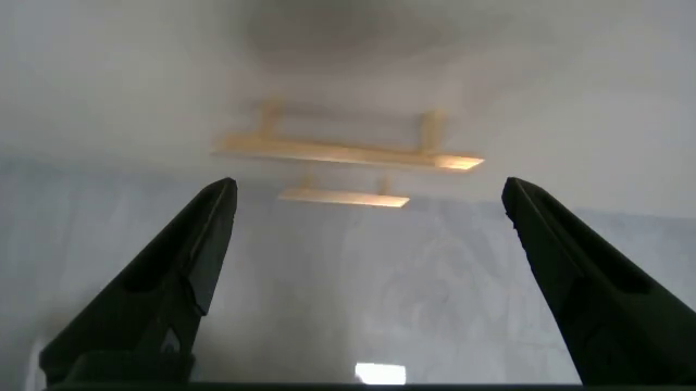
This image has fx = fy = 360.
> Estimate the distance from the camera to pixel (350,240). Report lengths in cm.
approximately 60.2 cm
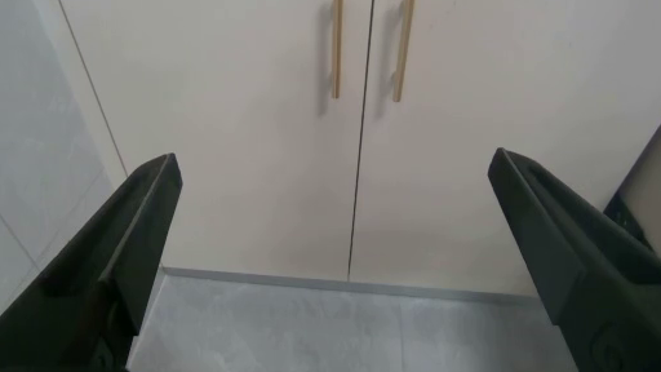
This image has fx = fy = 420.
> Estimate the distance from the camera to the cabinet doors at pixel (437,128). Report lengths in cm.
approximately 60.4 cm
